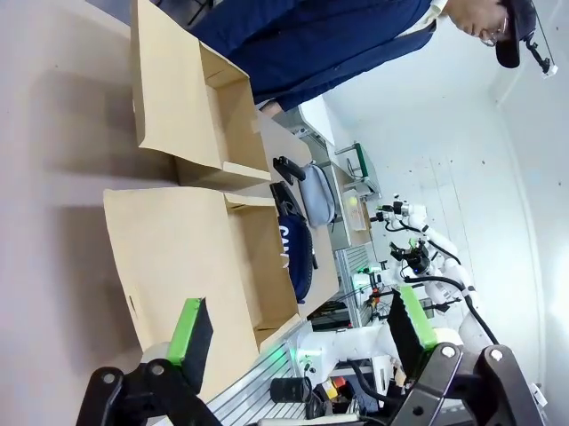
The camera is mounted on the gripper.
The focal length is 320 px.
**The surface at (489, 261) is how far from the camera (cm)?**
303.6 centimetres

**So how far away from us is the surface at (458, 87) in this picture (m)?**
2.977 metres

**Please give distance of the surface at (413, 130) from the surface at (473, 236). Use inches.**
53.9 inches

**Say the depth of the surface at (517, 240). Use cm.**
291.6 centimetres

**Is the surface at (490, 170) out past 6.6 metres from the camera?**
No

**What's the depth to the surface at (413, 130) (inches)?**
132.8 inches

